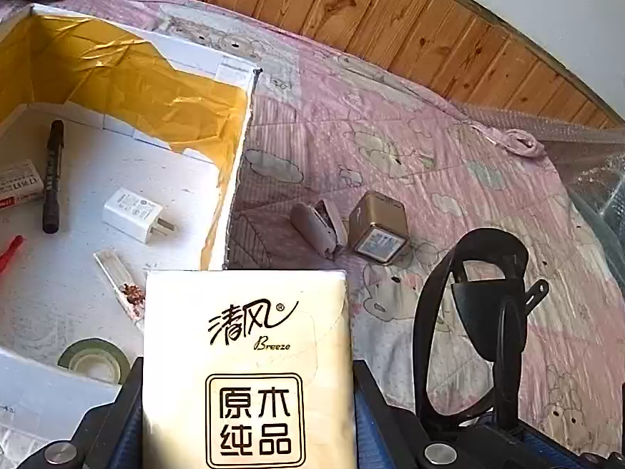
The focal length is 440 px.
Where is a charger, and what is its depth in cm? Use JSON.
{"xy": [131, 216], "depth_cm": 34.1}
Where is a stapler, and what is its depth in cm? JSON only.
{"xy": [317, 229], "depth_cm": 41.3}
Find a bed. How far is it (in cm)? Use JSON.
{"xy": [465, 171], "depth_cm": 65.9}
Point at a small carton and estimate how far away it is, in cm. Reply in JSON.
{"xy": [1, 198], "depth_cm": 31.4}
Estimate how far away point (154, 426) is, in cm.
9.4
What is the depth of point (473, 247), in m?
0.133
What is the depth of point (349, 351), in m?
0.107
